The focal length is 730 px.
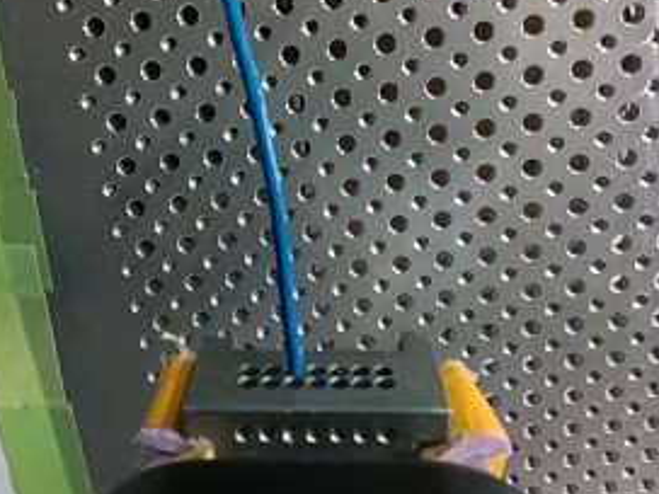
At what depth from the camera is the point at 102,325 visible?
359mm

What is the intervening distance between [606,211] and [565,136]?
40mm

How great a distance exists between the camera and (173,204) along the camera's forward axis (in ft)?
1.109

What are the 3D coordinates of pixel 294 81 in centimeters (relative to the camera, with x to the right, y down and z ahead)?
(-1.5, -7.1, 31.4)

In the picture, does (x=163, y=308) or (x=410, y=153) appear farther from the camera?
(x=163, y=308)

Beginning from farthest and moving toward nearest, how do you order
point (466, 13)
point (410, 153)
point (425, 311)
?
1. point (425, 311)
2. point (410, 153)
3. point (466, 13)

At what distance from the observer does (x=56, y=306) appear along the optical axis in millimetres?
356

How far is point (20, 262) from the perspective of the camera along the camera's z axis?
34.8cm

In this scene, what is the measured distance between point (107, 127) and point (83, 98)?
0.052 feet

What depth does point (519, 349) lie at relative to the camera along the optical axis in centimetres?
35.9

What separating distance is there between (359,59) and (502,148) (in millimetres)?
75

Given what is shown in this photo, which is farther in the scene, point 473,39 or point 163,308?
point 163,308

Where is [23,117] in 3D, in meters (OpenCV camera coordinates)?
(-0.135, -0.057, 0.322)

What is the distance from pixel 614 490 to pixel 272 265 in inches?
8.72

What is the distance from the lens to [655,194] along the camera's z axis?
1.081 feet

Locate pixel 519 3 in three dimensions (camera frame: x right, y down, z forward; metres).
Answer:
(0.077, -0.098, 0.302)

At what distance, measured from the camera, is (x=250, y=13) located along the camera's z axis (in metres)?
0.304

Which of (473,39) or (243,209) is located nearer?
(473,39)

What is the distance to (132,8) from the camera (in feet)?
0.999

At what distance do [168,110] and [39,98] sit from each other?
0.056 m

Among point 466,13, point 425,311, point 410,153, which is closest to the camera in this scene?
point 466,13

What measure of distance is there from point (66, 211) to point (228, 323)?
9.3 centimetres

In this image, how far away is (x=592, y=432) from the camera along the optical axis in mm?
376
